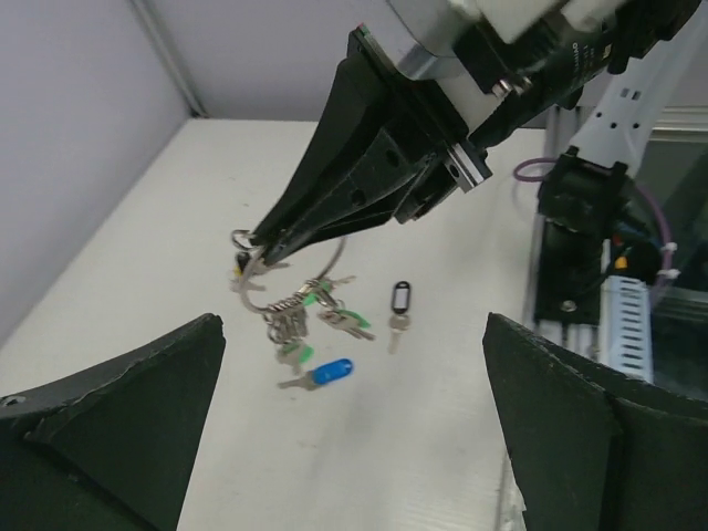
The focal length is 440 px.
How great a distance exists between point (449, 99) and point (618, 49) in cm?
13.1

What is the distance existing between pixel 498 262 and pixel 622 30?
34.9 centimetres

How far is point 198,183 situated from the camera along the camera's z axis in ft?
2.543

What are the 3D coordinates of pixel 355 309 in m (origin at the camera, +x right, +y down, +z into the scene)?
(0.001, 0.050, 0.553)

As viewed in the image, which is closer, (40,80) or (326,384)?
(326,384)

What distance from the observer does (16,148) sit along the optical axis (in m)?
0.641

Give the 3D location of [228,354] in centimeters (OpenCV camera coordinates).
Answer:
(-16.0, 10.7, 54.9)

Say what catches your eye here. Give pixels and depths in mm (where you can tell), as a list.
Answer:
- black-tagged key (401,301): 541 mm
- keyring (258,291)
- blue-capped key (330,372): 500 mm

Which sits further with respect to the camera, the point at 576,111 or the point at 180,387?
the point at 576,111

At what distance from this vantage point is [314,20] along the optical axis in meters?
0.711

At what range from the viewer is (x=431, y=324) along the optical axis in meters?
0.518

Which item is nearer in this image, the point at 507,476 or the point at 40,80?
the point at 507,476

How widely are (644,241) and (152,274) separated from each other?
0.684m

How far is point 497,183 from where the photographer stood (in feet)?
2.072

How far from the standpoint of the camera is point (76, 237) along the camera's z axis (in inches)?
29.33

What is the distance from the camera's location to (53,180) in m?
0.698

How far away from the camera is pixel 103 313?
0.633m

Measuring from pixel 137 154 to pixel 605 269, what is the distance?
32.65 inches
